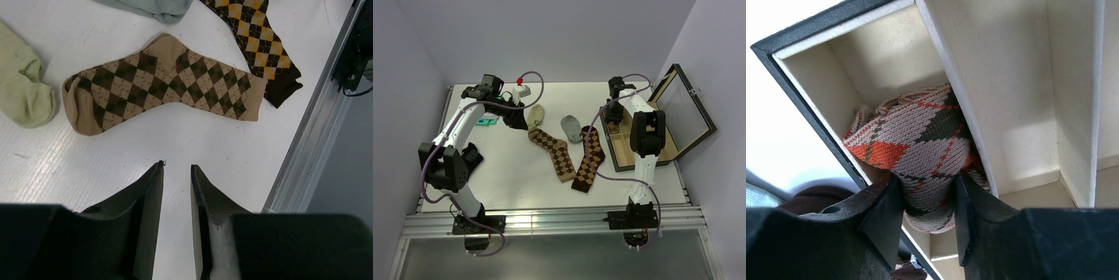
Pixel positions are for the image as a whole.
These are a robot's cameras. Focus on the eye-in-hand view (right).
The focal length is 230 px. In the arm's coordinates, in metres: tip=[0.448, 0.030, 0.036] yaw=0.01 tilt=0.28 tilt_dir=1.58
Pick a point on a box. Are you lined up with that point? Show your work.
Box: at (801, 104)
Spot straight below the gripper: (928, 167)
Error right in the image ≈ -0.053 m
Error up in the image ≈ 0.056 m
Image right, in the arm's axes = (cos(yaw), sin(yaw)) = (cos(0.01), sin(0.01)) = (1.000, 0.010)
Image up, in the arm's axes = (-sin(yaw), cos(yaw)) = (-0.010, 1.000)
Move = error right × image right + error up × image up = -0.053 × (1.000, 0.010) + 0.056 × (-0.010, 1.000) = (-0.054, 0.055) m
New position = tip + move = (0.448, 0.030) + (-0.054, 0.055) = (0.394, 0.085) m
Length of the move = √((-0.054)² + 0.055²) = 0.077 m
Lined up (within 0.02 m)? 0.077 ≥ 0.02, so no
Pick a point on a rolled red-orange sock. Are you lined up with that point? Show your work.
Rolled red-orange sock: at (914, 134)
Spot straight below the gripper: (928, 167)
Error right in the image ≈ -0.005 m
Error up in the image ≈ 0.041 m
Image right, in the arm's axes = (cos(yaw), sin(yaw)) = (cos(0.01), sin(0.01)) = (1.000, 0.010)
Image up, in the arm's axes = (-sin(yaw), cos(yaw)) = (-0.010, 1.000)
Move = error right × image right + error up × image up = -0.005 × (1.000, 0.010) + 0.041 × (-0.010, 1.000) = (-0.005, 0.041) m
New position = tip + move = (0.448, 0.030) + (-0.005, 0.041) = (0.443, 0.071) m
Length of the move = √((-0.005)² + 0.041²) = 0.041 m
Lined up (within 0.02 m)? 0.041 ≥ 0.02, so no
